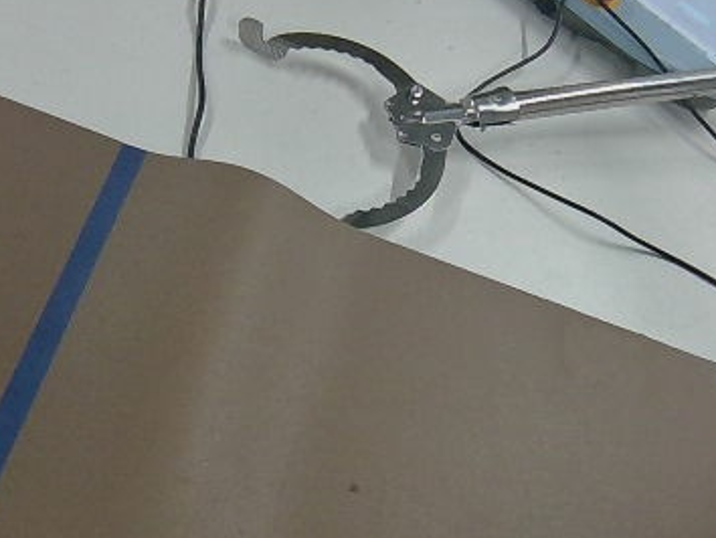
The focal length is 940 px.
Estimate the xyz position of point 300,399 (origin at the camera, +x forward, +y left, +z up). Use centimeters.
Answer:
(35.2, 2.2, -4.9)

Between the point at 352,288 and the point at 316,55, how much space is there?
0.905ft

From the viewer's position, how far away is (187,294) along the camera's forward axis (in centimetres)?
36.1

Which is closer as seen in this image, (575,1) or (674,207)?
(674,207)

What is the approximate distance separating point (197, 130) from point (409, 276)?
0.21 m

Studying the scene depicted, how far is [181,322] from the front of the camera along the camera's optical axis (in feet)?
1.16

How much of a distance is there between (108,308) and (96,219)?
4.0 centimetres

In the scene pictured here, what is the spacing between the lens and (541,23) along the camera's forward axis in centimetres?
72.1

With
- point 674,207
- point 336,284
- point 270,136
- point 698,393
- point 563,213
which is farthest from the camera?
point 674,207

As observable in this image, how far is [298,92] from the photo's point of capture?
1.963ft

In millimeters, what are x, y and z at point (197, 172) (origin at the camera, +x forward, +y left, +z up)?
(395, 67, 40)

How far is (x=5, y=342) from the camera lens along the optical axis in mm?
327

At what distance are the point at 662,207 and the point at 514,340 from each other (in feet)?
0.98

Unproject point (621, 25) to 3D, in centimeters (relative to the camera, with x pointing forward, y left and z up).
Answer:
(69.9, -19.5, 18.0)

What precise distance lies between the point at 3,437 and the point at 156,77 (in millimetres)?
309

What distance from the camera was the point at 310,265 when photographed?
1.274ft

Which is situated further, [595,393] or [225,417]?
[595,393]

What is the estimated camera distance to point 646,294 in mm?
602

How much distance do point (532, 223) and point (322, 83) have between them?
0.16 m

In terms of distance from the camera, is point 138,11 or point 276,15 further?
point 276,15

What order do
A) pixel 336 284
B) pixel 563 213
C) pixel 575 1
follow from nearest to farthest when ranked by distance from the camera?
1. pixel 336 284
2. pixel 563 213
3. pixel 575 1

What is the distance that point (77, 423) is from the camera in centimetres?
31.9

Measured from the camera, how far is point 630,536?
14.40 inches
